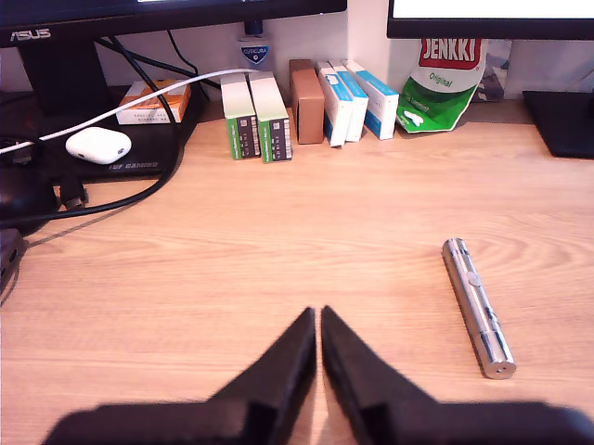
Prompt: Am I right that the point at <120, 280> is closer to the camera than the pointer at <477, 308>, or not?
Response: no

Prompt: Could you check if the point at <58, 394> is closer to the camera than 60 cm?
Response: yes

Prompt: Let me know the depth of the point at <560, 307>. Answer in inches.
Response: 11.1 in

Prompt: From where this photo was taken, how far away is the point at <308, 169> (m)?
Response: 0.443 m

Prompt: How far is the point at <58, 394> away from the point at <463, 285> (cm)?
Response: 25.9 cm

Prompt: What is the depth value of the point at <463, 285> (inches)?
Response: 11.2 in

